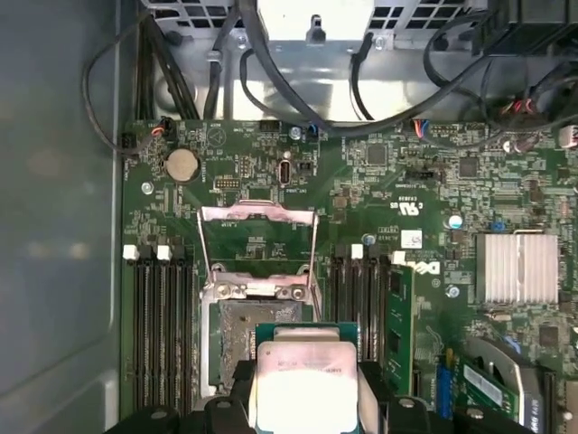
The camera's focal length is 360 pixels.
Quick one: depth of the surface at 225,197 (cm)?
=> Roughly 23 cm from the viewpoint.
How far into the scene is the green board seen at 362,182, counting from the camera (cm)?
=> Maybe 23 cm.
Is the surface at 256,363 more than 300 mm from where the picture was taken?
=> no
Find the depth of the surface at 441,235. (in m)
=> 0.23 m, roughly.
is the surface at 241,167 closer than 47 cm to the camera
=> yes
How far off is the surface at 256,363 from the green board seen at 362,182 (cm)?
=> 13 cm
